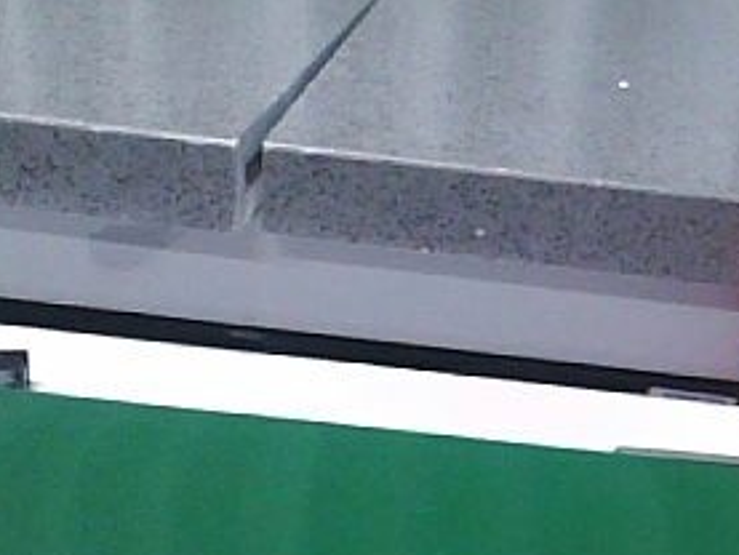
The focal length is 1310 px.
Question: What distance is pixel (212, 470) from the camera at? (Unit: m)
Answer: It's roughly 0.355 metres from the lens.

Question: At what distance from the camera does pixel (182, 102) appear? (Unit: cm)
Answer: Depth: 57.5 centimetres.

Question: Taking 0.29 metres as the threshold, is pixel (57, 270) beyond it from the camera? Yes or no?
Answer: yes

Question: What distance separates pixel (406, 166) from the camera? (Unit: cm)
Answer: Depth: 52.2 centimetres.

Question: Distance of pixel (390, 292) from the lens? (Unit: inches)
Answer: 22.0 inches or so.

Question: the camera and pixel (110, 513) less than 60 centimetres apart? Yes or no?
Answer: yes

